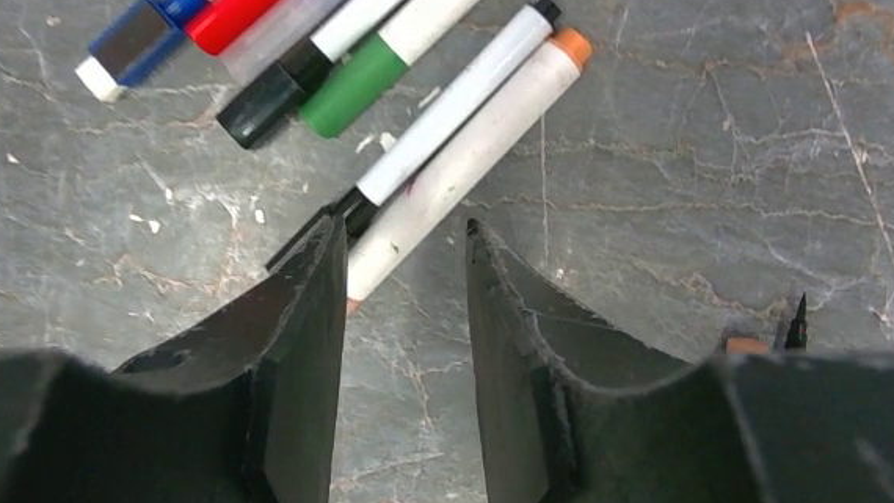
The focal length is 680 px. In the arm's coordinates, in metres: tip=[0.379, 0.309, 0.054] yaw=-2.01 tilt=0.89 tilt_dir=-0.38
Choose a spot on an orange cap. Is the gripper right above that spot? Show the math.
Orange cap: at (566, 39)
Where the gripper would land: (414, 219)
Gap right in the image ≈ 0.041 m
Gap up in the image ≈ 0.048 m
Image right, in the arm's axes = (cos(yaw), sin(yaw)) = (cos(-2.01), sin(-2.01)) = (-0.425, -0.905)
Image up, in the arm's axes = (-sin(yaw), cos(yaw)) = (0.905, -0.425)
Move = gap right × image right + gap up × image up = 0.041 × (-0.425, -0.905) + 0.048 × (0.905, -0.425) = (0.026, -0.058) m
Target = tip + move = (0.379, 0.309) + (0.026, -0.058) = (0.405, 0.251) m
Length of the move = √(0.026² + (-0.058)²) = 0.064 m
Lined up (within 0.02 m)? 0.064 ≥ 0.02, so no
